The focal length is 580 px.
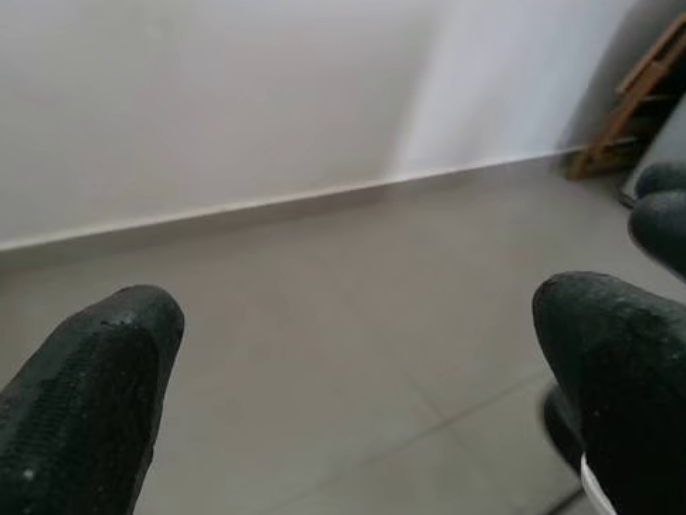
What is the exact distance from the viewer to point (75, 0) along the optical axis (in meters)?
0.84

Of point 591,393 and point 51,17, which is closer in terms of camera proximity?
point 591,393

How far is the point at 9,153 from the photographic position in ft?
3.04

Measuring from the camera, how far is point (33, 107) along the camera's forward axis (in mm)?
901

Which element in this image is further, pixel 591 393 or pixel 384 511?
pixel 384 511

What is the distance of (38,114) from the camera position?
35.85 inches

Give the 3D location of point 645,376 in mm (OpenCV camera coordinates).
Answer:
(38, 15, 74)

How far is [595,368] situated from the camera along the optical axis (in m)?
0.08

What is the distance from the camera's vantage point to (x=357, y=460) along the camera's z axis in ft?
3.16

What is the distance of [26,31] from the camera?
0.84 m

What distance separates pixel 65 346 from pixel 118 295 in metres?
0.02

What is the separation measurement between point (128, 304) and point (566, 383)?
0.07m

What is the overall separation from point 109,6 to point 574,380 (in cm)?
95.5

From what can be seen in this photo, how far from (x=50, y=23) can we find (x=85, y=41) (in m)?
0.06

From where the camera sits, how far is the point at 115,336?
77 mm

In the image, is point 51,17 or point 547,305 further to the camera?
point 51,17

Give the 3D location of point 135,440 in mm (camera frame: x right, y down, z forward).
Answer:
(-26, 23, 71)

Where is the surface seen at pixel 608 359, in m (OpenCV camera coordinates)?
(0.035, 0.014, 0.079)

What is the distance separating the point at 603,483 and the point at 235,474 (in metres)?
0.91

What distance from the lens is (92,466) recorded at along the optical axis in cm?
6.2
